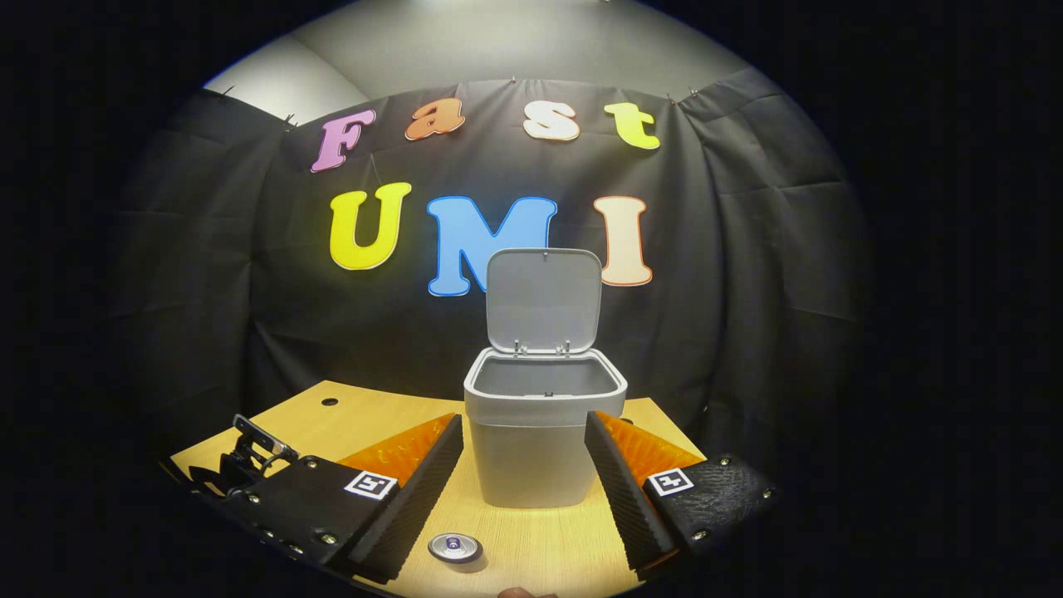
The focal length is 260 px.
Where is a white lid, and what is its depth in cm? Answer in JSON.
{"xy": [544, 281], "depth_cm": 43.0}
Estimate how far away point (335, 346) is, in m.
0.66
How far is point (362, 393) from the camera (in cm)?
64.4
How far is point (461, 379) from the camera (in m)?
0.70
